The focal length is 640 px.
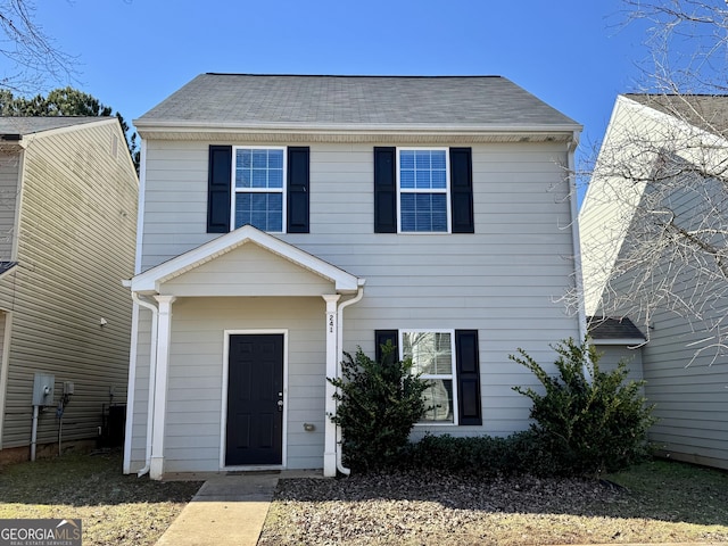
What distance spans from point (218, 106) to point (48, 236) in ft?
13.0

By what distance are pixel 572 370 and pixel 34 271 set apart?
8906 mm

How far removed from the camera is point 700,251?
724 centimetres

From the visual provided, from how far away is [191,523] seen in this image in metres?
6.64

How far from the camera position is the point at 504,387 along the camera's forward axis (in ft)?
31.4

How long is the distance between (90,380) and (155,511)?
7.06m

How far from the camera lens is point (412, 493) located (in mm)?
7738

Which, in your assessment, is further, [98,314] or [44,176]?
[98,314]

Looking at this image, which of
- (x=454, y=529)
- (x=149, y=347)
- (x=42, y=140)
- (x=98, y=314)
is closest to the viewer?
(x=454, y=529)

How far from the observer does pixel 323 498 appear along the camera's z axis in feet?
24.7

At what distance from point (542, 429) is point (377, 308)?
2.93m

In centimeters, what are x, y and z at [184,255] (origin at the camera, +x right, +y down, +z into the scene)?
(-242, -24, 869)

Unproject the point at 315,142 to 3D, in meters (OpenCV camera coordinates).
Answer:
(-0.76, -2.05, 10.12)

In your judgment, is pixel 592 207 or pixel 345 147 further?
pixel 592 207

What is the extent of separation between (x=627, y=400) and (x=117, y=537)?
629cm

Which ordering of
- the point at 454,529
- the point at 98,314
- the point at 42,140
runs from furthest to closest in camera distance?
the point at 98,314
the point at 42,140
the point at 454,529

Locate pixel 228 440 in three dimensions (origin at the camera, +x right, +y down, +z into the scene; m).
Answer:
(-1.97, 2.44, 9.32)

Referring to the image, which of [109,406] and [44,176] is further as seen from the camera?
[109,406]

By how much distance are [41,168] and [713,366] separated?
459 inches

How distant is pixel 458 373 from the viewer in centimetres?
962

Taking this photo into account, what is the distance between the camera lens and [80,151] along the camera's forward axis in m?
12.9

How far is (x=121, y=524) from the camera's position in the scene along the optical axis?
21.4 ft

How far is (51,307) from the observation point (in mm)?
11617
